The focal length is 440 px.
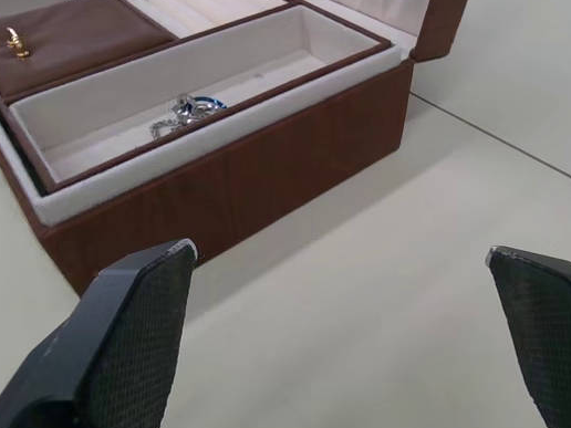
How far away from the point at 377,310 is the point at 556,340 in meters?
0.091

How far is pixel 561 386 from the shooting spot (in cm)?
7.2

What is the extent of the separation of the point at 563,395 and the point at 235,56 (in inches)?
7.74

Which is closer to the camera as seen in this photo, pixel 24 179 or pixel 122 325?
pixel 122 325

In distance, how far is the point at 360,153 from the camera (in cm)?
21.0

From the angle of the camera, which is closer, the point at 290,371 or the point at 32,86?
the point at 290,371

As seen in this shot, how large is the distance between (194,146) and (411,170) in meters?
0.118

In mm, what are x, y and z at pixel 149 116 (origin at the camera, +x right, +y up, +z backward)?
(-63, 45, -204)

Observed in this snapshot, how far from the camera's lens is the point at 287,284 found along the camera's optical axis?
175 mm

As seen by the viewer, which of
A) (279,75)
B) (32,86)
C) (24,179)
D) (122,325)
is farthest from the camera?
(279,75)

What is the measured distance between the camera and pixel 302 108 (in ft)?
0.566

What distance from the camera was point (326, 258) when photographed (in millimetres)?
183

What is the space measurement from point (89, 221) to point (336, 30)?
0.150m

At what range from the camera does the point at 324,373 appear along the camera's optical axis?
0.146 meters

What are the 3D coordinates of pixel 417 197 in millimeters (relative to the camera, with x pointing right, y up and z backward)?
(64, 8, -205)

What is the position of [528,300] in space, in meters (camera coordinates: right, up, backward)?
(0.049, -0.017, -0.083)

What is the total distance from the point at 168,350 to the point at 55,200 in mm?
72

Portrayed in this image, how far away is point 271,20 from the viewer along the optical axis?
0.221 metres

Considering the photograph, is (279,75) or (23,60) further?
(279,75)

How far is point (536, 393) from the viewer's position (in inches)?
3.16

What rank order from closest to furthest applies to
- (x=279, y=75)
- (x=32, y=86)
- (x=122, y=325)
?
1. (x=122, y=325)
2. (x=32, y=86)
3. (x=279, y=75)

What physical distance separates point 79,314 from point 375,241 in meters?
0.141

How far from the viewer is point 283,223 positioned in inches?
7.80
